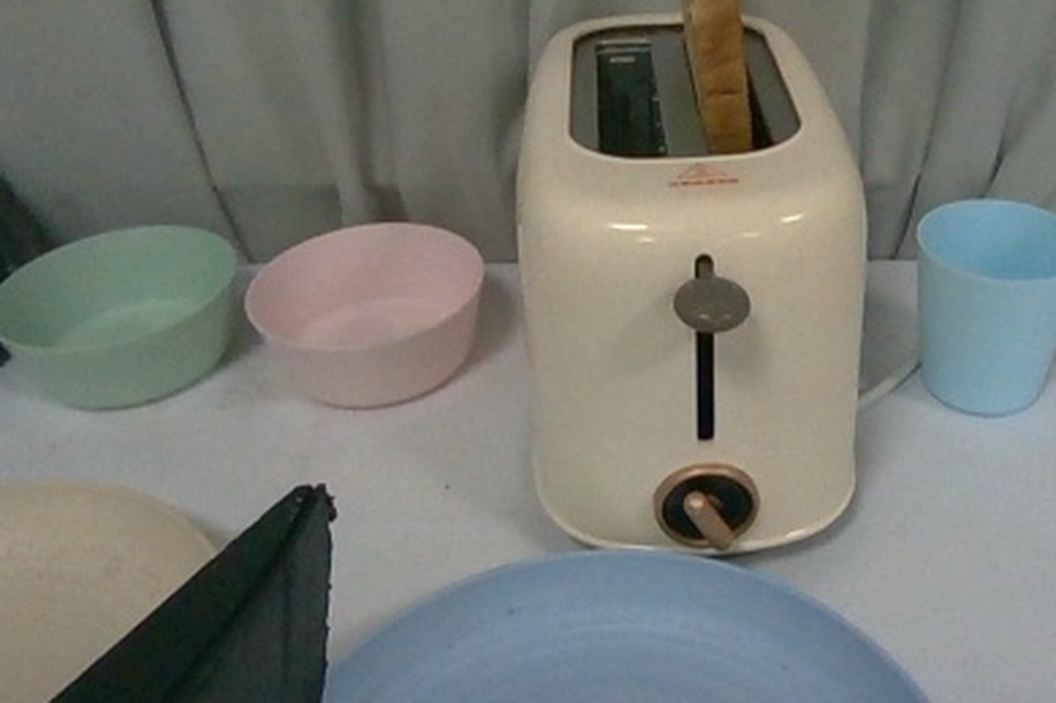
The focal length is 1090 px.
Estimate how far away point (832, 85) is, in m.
0.54
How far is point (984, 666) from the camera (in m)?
0.39
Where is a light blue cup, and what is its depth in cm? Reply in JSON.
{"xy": [975, 291], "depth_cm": 47.1}
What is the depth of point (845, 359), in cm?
39.4
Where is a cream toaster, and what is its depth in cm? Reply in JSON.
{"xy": [690, 278], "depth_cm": 35.9}
